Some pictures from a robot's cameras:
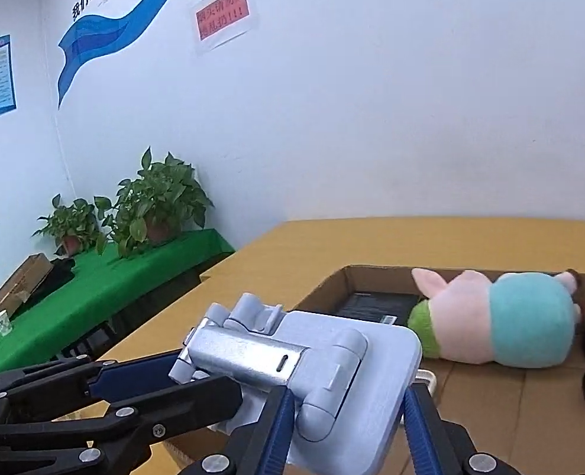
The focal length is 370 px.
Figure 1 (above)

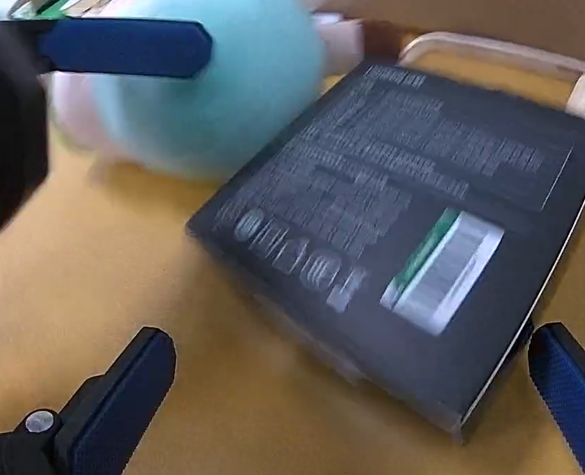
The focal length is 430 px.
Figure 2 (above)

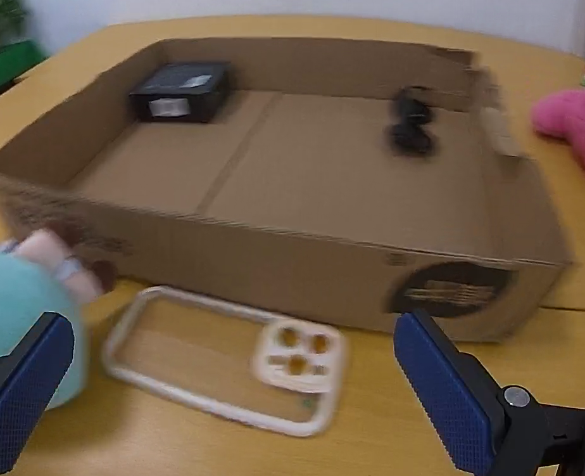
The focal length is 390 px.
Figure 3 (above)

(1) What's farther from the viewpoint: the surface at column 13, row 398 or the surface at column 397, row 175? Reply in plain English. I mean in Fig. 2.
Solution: Out of the surface at column 13, row 398 and the surface at column 397, row 175, the one further from the camera is the surface at column 13, row 398.
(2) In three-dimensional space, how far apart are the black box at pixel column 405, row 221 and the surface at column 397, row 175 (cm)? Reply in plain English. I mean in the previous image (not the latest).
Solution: The real-world distance between the black box at pixel column 405, row 221 and the surface at column 397, row 175 is approximately 1.6 centimeters.
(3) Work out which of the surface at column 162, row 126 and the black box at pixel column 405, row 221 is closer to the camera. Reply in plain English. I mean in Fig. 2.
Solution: Of the surface at column 162, row 126 and the black box at pixel column 405, row 221, the one in front from the camera's view is the black box at pixel column 405, row 221.
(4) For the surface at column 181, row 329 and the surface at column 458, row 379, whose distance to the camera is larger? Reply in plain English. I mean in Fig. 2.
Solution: Given the surface at column 181, row 329 and the surface at column 458, row 379, the farther one from the lens is the surface at column 181, row 329.
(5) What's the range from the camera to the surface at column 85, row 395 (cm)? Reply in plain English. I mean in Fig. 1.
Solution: The distance from the camera to the surface at column 85, row 395 is 14.5 centimeters.
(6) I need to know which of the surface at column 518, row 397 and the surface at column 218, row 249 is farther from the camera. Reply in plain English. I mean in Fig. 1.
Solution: Out of the surface at column 518, row 397 and the surface at column 218, row 249, the one further from the camera is the surface at column 218, row 249.
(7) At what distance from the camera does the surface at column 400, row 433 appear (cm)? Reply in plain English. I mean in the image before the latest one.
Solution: The estimated depth of the surface at column 400, row 433 from the camera is 11.3 centimeters.
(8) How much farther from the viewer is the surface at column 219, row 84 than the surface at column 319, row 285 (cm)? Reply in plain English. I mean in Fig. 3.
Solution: The additional distance from the camera to the surface at column 219, row 84, beyond the surface at column 319, row 285, is 21.2 centimeters.
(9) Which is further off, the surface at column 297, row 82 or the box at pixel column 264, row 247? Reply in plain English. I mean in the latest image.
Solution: Of the surface at column 297, row 82 and the box at pixel column 264, row 247, the one with the larger depth is the surface at column 297, row 82.
